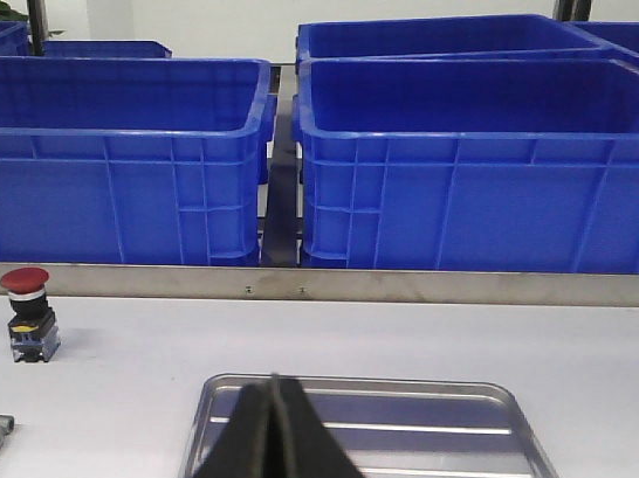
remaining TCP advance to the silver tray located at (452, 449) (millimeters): 215
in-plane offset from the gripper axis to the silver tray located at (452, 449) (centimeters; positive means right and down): 12.4, 17.6
